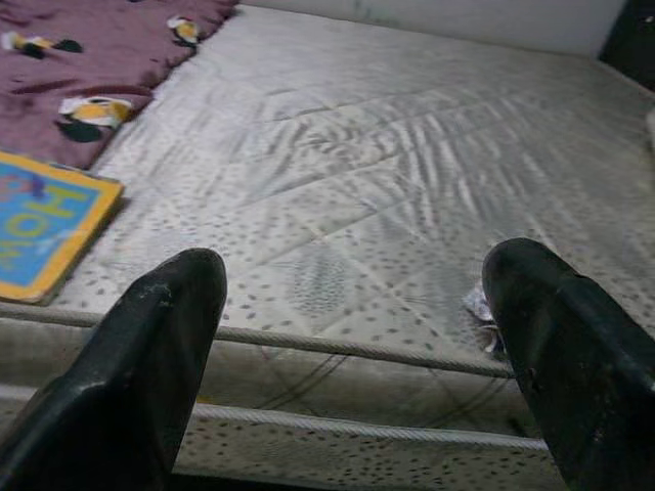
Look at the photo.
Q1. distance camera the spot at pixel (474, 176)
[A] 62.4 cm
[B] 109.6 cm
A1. [A]

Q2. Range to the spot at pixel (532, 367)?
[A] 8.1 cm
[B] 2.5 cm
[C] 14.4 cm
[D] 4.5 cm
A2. [A]

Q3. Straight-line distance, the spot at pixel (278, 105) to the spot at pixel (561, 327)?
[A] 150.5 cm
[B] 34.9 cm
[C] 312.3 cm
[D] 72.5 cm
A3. [D]

